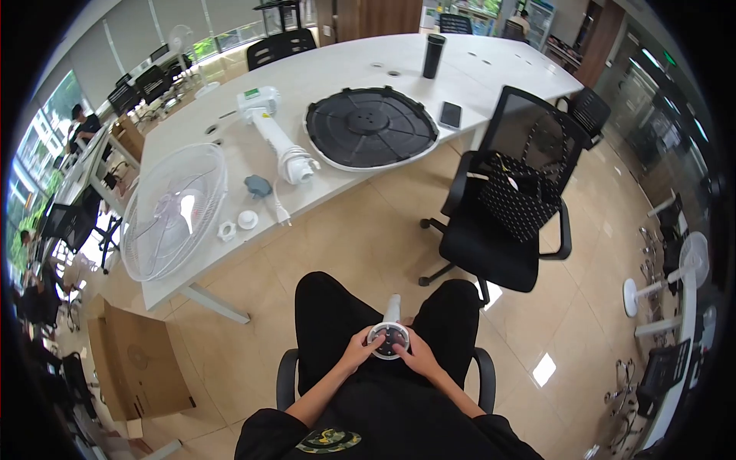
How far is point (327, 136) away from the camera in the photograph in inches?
25.65

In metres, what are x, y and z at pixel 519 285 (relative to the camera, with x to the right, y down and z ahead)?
(0.637, 0.214, 0.824)

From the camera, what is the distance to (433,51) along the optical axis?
30.24 inches

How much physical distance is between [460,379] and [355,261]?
0.892 m

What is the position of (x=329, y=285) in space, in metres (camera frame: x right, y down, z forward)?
(-0.104, 0.138, 0.632)

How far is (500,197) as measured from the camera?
2.718ft

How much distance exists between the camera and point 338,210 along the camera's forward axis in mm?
1381

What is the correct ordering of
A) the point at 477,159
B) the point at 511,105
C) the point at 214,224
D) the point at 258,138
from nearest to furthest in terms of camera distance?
the point at 214,224, the point at 258,138, the point at 511,105, the point at 477,159

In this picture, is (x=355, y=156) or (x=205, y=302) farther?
(x=205, y=302)

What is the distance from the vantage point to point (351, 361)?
1.624ft

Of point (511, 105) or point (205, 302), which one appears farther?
point (205, 302)

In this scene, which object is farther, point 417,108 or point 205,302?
point 205,302

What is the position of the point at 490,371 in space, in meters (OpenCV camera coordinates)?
(0.337, 0.376, 0.501)

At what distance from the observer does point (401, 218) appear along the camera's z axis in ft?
4.626

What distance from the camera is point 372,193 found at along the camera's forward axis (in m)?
1.440

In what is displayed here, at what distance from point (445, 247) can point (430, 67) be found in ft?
2.654

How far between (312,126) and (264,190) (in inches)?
11.09

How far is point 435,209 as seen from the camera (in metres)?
1.445

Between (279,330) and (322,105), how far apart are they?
1.091 meters

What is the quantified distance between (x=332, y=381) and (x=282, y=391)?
15.4 centimetres

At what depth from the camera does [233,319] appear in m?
1.135

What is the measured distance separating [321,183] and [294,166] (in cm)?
8.6

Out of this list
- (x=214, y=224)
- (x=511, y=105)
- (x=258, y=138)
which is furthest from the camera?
(x=511, y=105)
